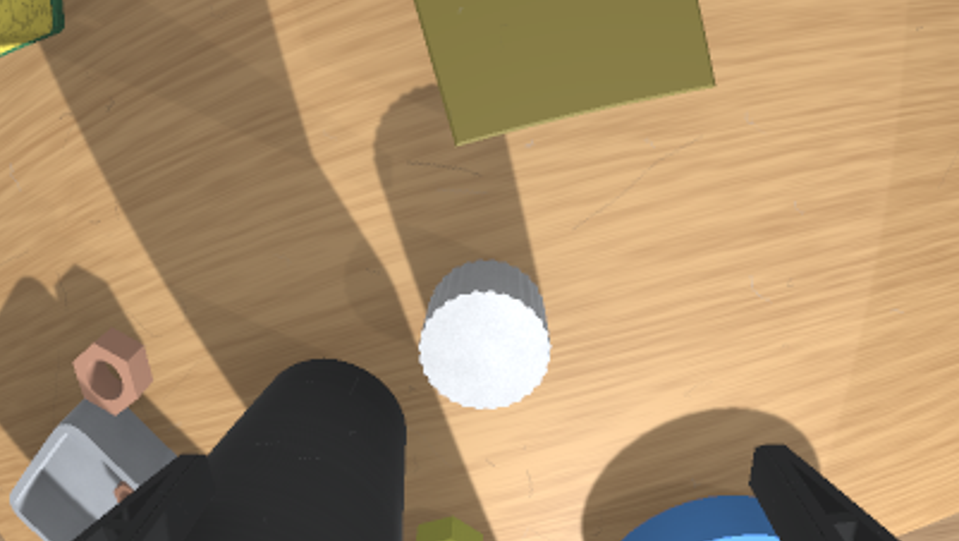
[INFO] the block located at x=563, y=25 left-right relation to gripper: right
[INFO] in-plane offset from the tool axis to pixel x=65, y=228 (centimeters; use signs: + is right and down): [-15, -4]
[INFO] the nut located at x=104, y=381 sideways distance from gripper (centimeters; positive means right): -15
[INFO] EE-frame vertical error the block located at x=563, y=25 (centimeters; count down as positive): -9
[INFO] the cap located at x=486, y=336 relative offset (hand frame) (centimeters; use signs: + is right and down and forward): [0, -1, 6]
[INFO] pixel x=532, y=467 L/R of the fingertips: right
